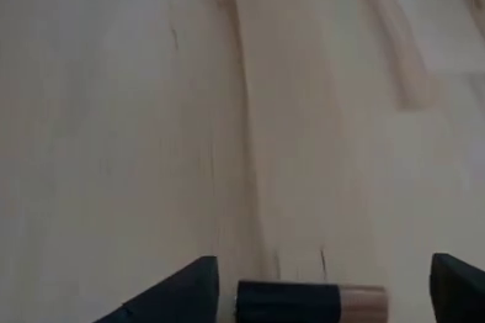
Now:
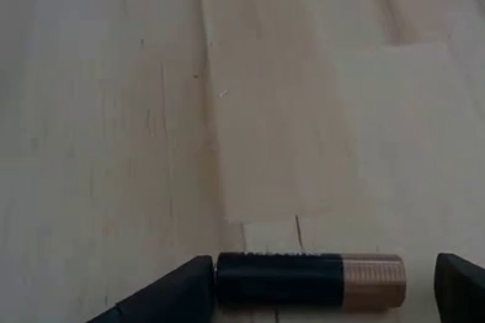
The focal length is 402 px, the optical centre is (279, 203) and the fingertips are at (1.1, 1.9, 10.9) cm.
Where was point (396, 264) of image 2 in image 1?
[382, 294]
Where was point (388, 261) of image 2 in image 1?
[375, 292]
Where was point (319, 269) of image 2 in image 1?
[320, 296]
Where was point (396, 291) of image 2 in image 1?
[382, 315]
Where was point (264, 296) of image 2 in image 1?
[274, 316]
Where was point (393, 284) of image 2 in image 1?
[379, 309]
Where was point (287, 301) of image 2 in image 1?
[293, 321]
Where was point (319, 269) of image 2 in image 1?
[320, 296]
